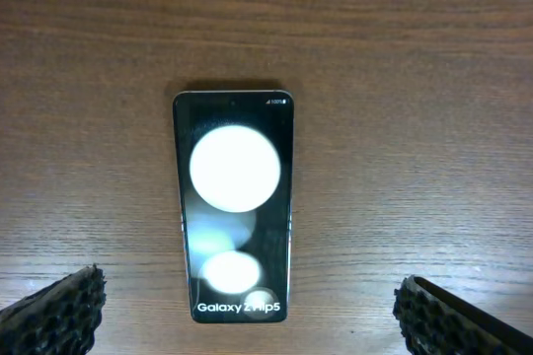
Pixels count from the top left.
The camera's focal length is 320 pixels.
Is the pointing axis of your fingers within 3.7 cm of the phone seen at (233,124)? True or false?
True.

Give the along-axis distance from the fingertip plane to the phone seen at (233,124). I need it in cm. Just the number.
12

